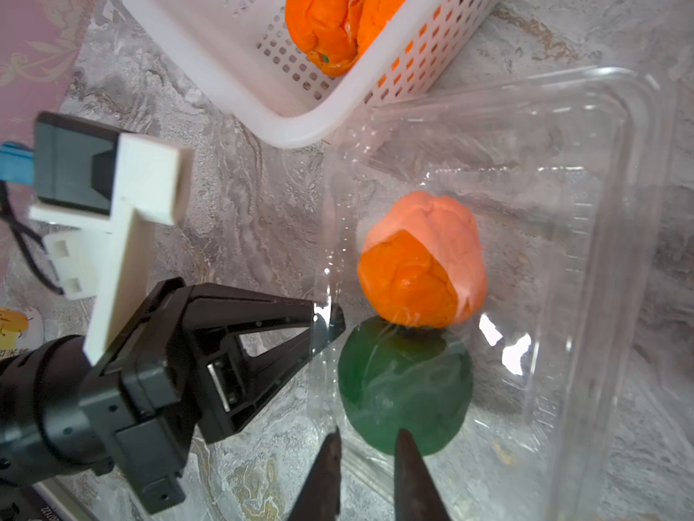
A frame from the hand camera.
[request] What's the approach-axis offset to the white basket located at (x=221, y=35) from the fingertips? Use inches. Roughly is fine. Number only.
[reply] 11
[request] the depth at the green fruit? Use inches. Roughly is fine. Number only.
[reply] 6
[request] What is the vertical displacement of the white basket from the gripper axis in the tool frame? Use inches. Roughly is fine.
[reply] up: 5
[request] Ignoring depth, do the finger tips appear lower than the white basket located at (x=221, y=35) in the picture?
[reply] yes
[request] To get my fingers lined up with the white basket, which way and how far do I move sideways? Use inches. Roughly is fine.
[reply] left: 5
